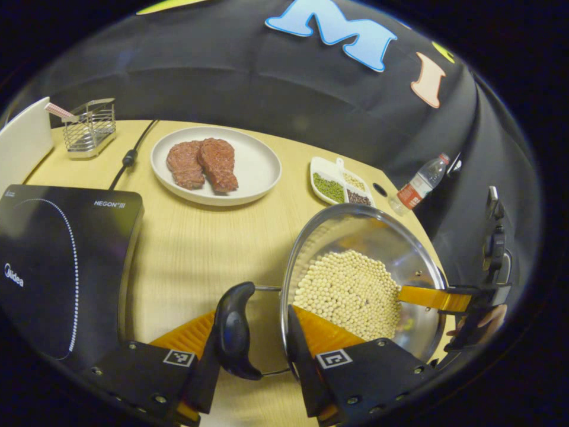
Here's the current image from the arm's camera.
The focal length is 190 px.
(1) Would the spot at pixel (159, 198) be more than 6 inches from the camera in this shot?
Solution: Yes.
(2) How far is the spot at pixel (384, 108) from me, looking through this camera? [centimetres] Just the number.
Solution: 45.4
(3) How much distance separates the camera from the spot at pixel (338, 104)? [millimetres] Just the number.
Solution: 433
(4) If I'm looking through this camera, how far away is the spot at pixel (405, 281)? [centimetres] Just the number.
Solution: 24.7
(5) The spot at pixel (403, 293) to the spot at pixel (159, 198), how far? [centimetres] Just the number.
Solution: 39.5
